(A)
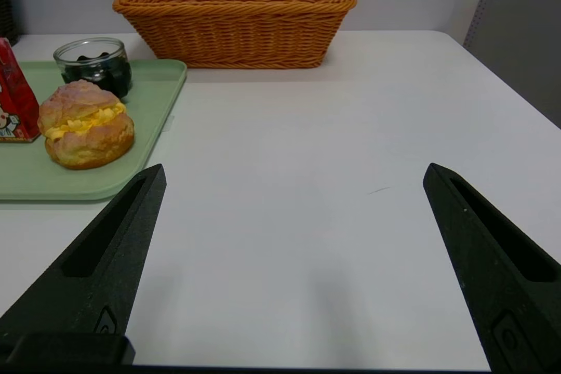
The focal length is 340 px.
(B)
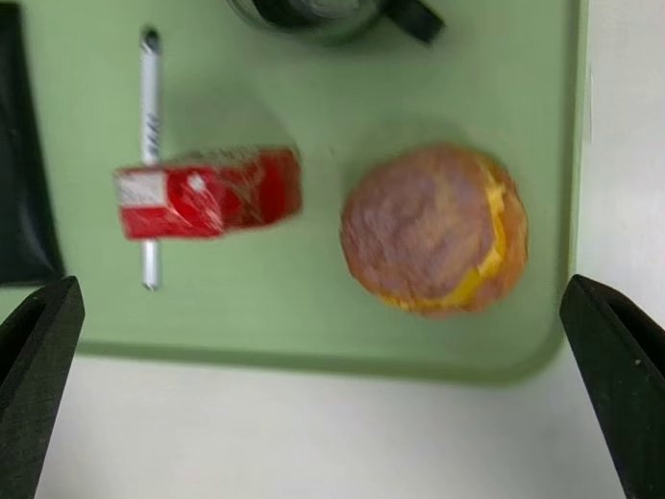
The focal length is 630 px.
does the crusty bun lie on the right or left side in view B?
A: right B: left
A
